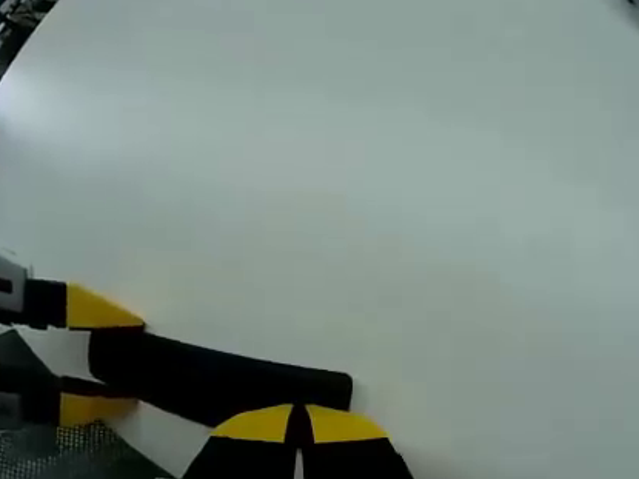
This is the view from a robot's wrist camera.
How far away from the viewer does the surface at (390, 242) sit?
14.7 cm
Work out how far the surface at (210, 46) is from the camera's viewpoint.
20.8 cm
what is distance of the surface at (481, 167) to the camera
14.6 cm
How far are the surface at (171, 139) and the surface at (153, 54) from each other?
11.4 cm
